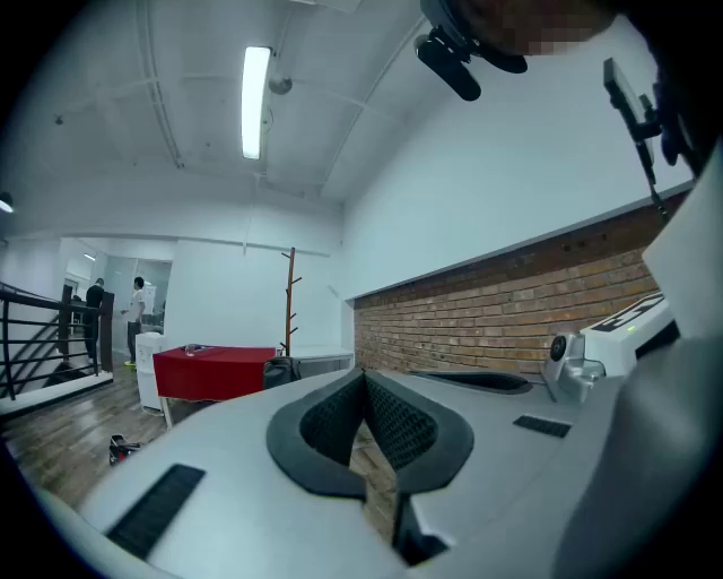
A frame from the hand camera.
[request] Please tell me the depth of the bag near [281, 369] as seen from the camera. In m, please.
[reply] 1.02 meters
[request] Does the camera see point [279, 192] from a shorter distance than point [433, 190]?
[reply] no
[request] Straight-line distance, point [319, 163] to the bag near [281, 369]? In m, please.
[reply] 2.50 meters
[request] whats closer to the camera the rack near [289, 297] or point [469, 163]
[reply] point [469, 163]
[request] Estimate how far from the lens point [386, 233] is. In m, please.
[reply] 1.56 meters
[request] Please tell me the depth of point [271, 316] as seen from the camera. In m, please.
[reply] 2.10 meters
[request] Could you check if point [237, 234] is closer to the camera than 1 meter?
[reply] no
[request] Not the pixel distance, the real one: how far is the rack near [289, 297] from point [237, 234]? In m, please.
[reply] 1.58 meters
